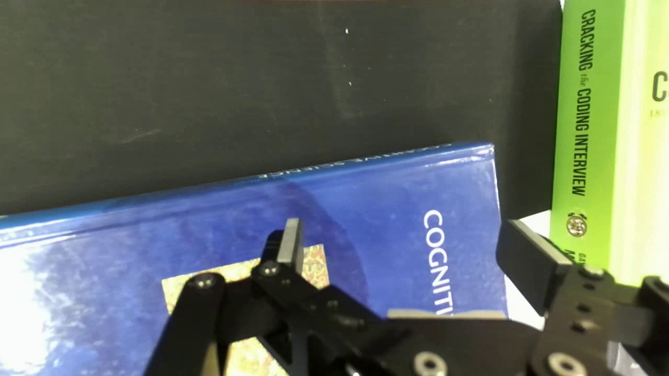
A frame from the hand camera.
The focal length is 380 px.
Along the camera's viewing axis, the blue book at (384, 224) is 19cm out.
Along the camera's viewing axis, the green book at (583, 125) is 25cm out.
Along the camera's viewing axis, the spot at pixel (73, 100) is 19cm out.
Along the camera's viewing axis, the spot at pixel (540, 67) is 26cm out.
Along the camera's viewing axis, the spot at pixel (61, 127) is 19cm out.
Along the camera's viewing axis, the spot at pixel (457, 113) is 25cm out.
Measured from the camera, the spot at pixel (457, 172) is 19cm away.
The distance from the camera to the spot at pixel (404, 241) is 19cm.
